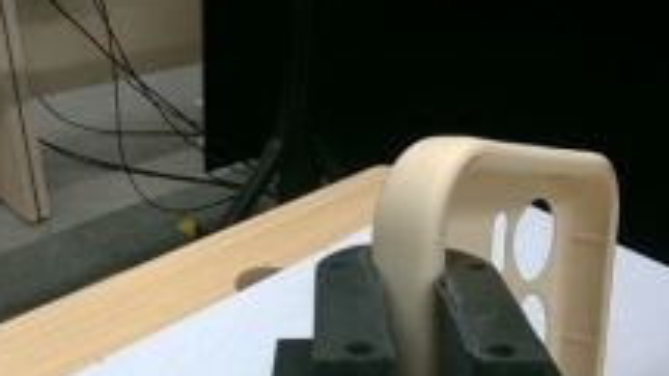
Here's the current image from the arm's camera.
distance from camera to the surface at 107,368 (m): 0.41
the surface at 297,85/the surface at 141,296 closer to camera: surface at 141,296
depth to the surface at 231,219 (m): 1.55
measured depth of the surface at 82,26 (m): 1.62
